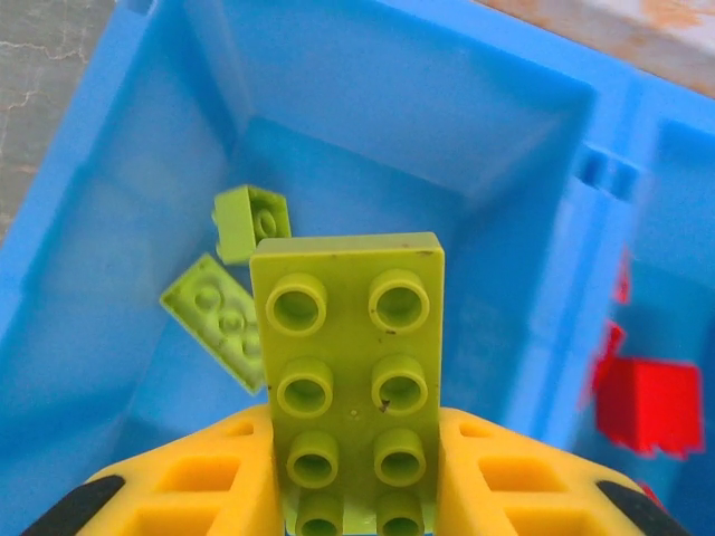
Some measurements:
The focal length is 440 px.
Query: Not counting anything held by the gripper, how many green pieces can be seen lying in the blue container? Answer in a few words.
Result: Two green pieces
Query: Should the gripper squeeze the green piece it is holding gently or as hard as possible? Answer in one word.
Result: Gently
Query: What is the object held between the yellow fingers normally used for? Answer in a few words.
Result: Building things in play
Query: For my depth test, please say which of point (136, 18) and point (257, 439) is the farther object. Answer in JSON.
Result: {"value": "point (136, 18)"}
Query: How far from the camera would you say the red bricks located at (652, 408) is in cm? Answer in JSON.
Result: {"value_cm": 20.3}
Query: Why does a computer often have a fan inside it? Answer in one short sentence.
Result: The fan moves air to keep the computer's parts from overheating.
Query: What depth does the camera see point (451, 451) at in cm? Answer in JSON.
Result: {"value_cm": 7.2}
